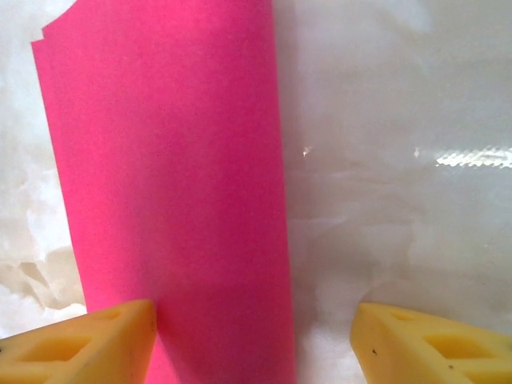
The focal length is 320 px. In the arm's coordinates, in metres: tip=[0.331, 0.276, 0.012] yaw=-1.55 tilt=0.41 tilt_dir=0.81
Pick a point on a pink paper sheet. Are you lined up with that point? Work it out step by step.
Pink paper sheet: at (161, 88)
Going straight down, the gripper lands at: (258, 314)
Gap right in the image ≈ -0.024 m
Gap up in the image ≈ 0.065 m
Image right, in the arm's axes = (cos(yaw), sin(yaw)) = (cos(-1.55), sin(-1.55)) = (0.021, -1.000)
Image up, in the arm's axes = (-sin(yaw), cos(yaw)) = (1.000, 0.021)
Move = gap right × image right + gap up × image up = -0.024 × (0.021, -1.000) + 0.065 × (1.000, 0.021) = (0.064, 0.025) m
Goal = tip + move = (0.331, 0.276) + (0.064, 0.025) = (0.395, 0.301) m
Distance to move = √(0.064² + 0.025²) = 0.069 m
Lined up (within 0.02 m)? 0.069 ≥ 0.02, so no
